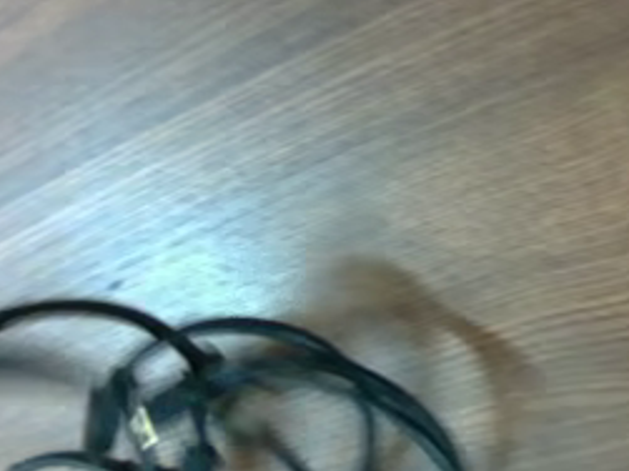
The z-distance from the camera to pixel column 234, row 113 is 0.31 metres.
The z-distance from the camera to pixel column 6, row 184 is 0.37 metres.
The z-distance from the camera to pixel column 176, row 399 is 0.34 metres.
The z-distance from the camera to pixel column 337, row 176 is 0.29 metres.
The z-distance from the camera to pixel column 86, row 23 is 0.34 metres.
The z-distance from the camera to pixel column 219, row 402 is 0.33 metres.
